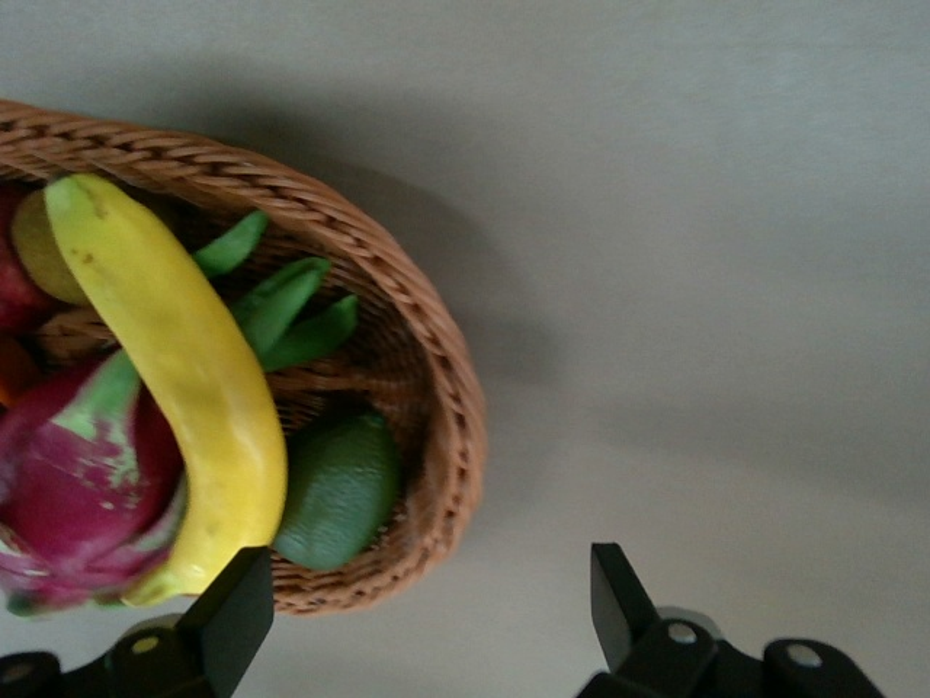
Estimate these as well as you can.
From the camera's view, which side of the dark red apple, right or left, is nearer to the gripper?
right

Would pushing the banana to the left, as seen from the camera, move it toward the dark red apple?
yes

From the camera's view, which side of the yellow-green fruit at pixel 343,458 faces away from the banana, right or left, so a sideways reach there won't hit the banana?
right

Measuring in pixels up from the bottom edge of the photo, is the banana at a lesser height than the yellow-green fruit at pixel 343,458?
no

If you swept your eyes up from the bottom edge of the picture, which of the yellow-green fruit at pixel 343,458 or the dark red apple would you come to first?
the yellow-green fruit

To grab the yellow-green fruit at pixel 343,458, should the gripper head left or right in the camera's view?
left

